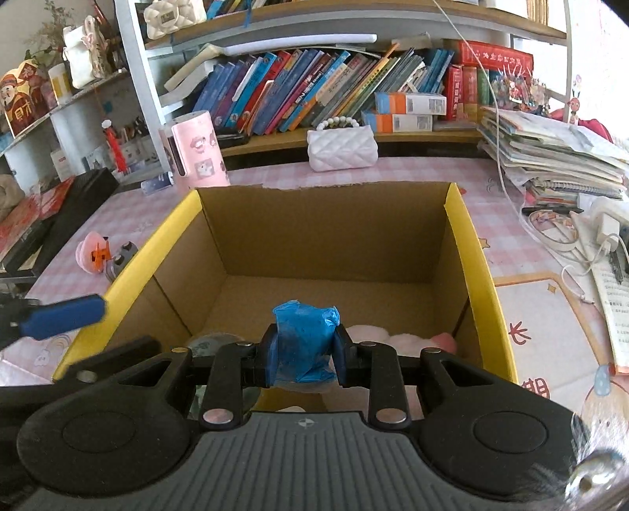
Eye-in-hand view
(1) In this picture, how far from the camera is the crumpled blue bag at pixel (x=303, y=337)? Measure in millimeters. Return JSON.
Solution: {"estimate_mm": 127}
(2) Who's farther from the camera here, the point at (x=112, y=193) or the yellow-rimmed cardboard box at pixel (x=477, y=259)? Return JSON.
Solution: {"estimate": "point at (x=112, y=193)"}
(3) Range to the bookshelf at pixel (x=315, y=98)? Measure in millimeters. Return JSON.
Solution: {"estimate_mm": 582}
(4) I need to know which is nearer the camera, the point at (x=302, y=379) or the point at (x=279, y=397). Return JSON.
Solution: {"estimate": "point at (x=302, y=379)"}
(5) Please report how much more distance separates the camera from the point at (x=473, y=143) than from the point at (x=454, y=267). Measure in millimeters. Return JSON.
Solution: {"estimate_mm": 332}
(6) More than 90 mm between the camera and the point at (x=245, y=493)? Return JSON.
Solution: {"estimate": false}
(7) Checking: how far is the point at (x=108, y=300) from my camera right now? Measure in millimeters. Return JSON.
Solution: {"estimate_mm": 172}
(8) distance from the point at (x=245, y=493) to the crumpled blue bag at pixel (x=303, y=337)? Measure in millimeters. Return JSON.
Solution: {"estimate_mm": 92}
